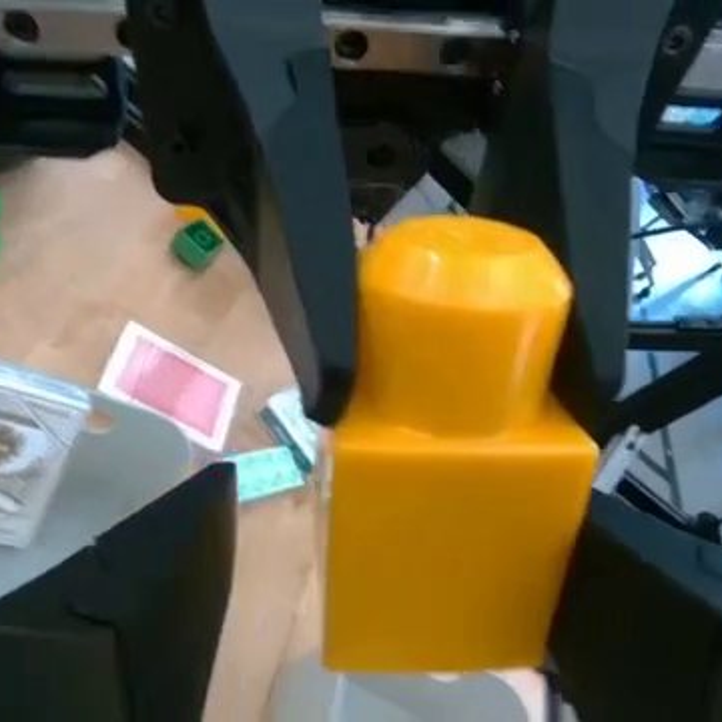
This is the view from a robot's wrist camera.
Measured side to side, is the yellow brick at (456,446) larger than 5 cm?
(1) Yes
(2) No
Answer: 2
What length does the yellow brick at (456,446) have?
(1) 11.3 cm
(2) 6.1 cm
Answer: 2
